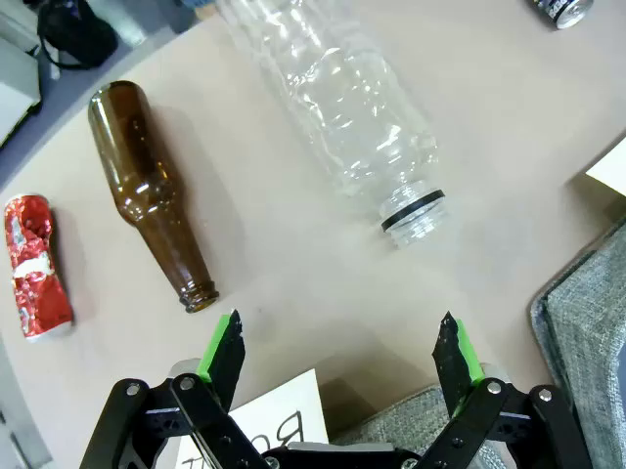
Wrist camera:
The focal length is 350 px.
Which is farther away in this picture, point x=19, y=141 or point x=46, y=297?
point x=19, y=141

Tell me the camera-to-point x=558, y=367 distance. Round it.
20 cm

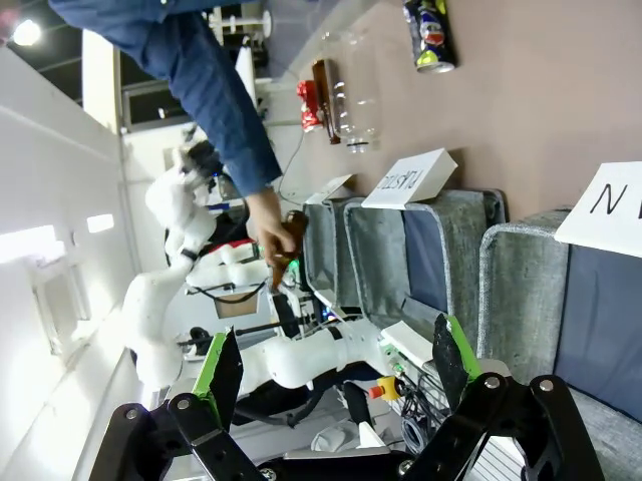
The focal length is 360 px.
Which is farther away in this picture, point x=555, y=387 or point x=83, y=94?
point x=83, y=94

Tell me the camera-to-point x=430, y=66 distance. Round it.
42 cm

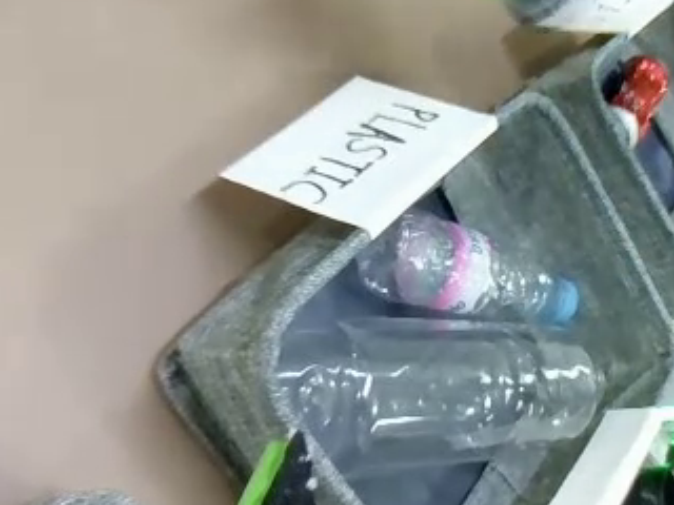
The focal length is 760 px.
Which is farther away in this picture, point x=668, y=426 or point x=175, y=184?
point x=668, y=426

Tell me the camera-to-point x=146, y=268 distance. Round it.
39 cm

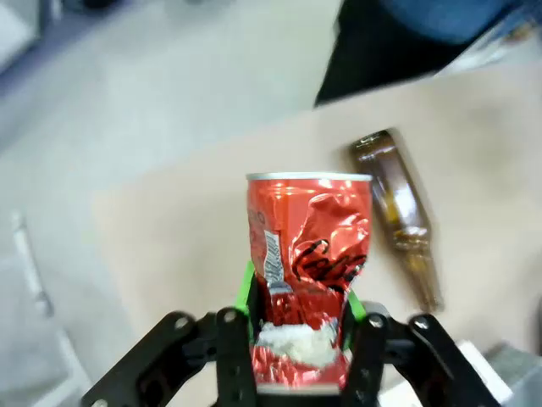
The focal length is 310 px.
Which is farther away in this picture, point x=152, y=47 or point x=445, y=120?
point x=152, y=47

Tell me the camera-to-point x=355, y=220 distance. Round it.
11 cm

